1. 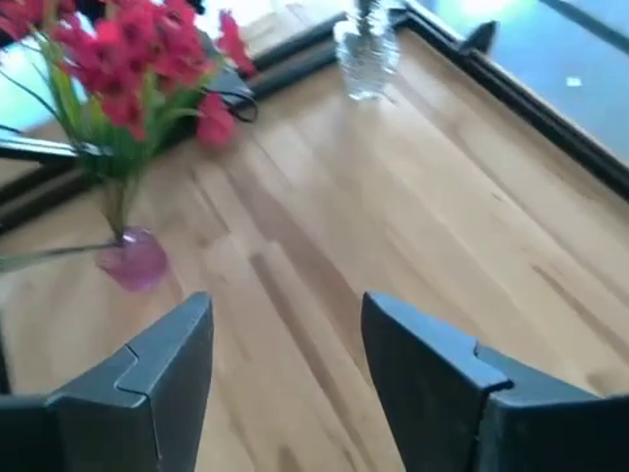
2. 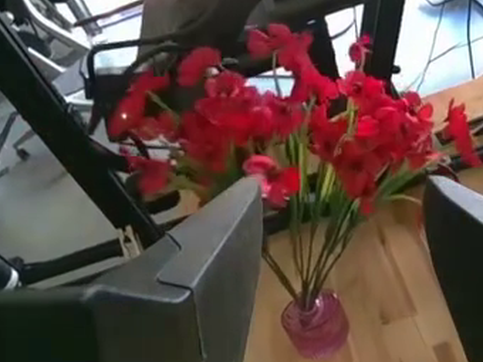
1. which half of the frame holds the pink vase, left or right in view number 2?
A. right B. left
A
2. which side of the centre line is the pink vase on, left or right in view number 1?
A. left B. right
A
